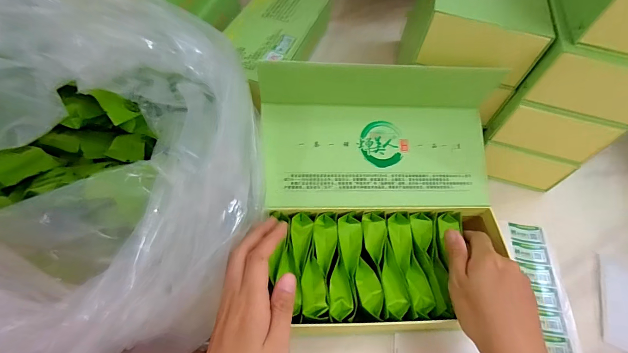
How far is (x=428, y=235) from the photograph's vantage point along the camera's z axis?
13.77 inches

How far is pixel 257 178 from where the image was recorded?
0.293 m

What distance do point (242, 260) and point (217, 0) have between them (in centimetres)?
49.9

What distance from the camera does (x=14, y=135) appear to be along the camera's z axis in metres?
0.253

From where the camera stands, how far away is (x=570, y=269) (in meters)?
0.403

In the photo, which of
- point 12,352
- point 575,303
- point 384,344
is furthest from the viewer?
point 575,303

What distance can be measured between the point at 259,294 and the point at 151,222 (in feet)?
0.343

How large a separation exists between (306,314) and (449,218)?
0.192 meters

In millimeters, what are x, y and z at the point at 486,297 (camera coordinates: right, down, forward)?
(144, 101, 269)

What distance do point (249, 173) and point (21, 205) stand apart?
0.630 feet

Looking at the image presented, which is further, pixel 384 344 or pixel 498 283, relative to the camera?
pixel 384 344

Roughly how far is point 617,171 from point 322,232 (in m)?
0.483

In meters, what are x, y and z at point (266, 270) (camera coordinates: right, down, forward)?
(-0.039, 0.077, 0.264)

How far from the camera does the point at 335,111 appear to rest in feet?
1.228

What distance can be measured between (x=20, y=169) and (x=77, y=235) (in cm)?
10.8

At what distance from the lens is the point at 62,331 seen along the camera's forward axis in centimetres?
23.8

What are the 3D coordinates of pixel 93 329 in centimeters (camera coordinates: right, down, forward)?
(-16.1, 11.2, 23.7)

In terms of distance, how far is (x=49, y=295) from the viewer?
0.930ft

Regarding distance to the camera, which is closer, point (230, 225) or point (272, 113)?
point (230, 225)

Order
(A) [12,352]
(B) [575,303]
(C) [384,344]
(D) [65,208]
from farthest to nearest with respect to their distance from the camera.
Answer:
1. (B) [575,303]
2. (C) [384,344]
3. (D) [65,208]
4. (A) [12,352]

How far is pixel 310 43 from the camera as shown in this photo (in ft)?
1.758

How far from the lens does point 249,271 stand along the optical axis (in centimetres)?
26.4

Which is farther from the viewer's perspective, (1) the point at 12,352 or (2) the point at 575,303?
(2) the point at 575,303
